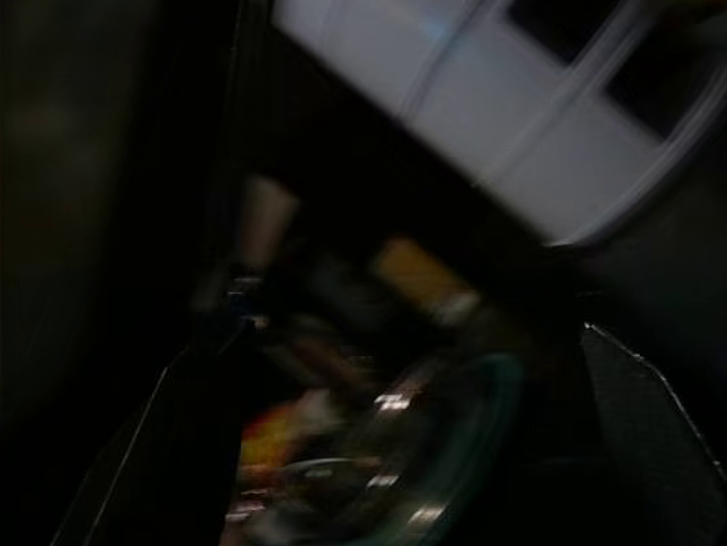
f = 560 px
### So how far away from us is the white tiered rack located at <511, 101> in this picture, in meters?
0.481 m

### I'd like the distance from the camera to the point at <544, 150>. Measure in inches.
19.2 in

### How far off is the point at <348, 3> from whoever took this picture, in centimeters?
50.2 cm

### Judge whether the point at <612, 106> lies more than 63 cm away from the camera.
nope

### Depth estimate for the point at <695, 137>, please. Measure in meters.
0.435 m

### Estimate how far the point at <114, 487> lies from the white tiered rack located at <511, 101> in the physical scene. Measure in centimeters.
47.5 cm

